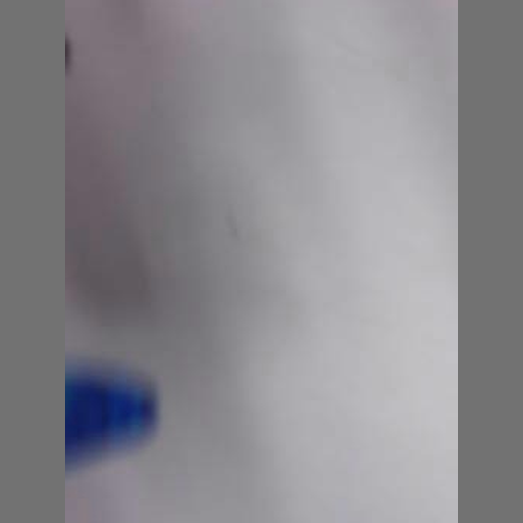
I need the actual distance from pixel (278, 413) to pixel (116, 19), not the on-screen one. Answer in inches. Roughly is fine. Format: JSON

{"value_in": 3}

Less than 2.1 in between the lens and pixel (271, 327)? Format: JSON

{"value": false}

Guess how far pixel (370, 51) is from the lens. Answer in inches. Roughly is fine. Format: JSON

{"value_in": 5}

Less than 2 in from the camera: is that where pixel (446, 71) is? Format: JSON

{"value": false}

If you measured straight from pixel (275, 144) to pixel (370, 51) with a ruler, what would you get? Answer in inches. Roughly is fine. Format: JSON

{"value_in": 1}

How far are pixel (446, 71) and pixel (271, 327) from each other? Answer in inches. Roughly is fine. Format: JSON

{"value_in": 2}

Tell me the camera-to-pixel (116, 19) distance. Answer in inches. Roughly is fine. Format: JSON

{"value_in": 5}

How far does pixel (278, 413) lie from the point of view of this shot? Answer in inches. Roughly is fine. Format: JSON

{"value_in": 5}

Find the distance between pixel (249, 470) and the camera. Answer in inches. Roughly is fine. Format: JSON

{"value_in": 5}

